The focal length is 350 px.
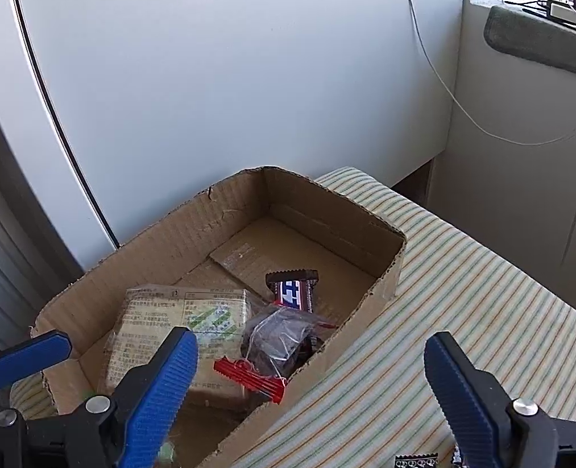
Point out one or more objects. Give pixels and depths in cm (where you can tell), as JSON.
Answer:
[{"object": "flat cracker pack", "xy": [186, 321]}, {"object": "cardboard box", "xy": [220, 230], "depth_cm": 32.7}, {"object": "green wrapped candy", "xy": [165, 452]}, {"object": "small chocolate bar", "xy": [293, 288], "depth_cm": 25.9}, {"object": "red seal", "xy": [283, 338], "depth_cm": 18.7}]

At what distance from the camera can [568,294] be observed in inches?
20.46

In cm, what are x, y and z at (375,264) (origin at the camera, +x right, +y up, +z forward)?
(7.2, -2.5, 28.2)

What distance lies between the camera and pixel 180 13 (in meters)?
0.232

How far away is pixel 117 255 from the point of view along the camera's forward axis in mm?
259

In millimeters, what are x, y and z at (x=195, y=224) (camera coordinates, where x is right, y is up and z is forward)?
(-83, 9, 305)

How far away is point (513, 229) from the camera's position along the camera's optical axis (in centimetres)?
59.0

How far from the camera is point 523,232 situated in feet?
1.871

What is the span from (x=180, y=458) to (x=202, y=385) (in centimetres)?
5.9

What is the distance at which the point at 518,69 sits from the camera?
17.32 inches

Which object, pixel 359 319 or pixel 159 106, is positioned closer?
pixel 359 319

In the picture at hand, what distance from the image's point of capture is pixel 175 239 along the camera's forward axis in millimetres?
295

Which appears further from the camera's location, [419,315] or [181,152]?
[181,152]

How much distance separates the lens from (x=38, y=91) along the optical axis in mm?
186

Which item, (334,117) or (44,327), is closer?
(44,327)

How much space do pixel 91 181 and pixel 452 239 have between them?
331 mm

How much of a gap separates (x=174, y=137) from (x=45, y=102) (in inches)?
4.83

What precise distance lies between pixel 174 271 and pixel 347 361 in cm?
16.9
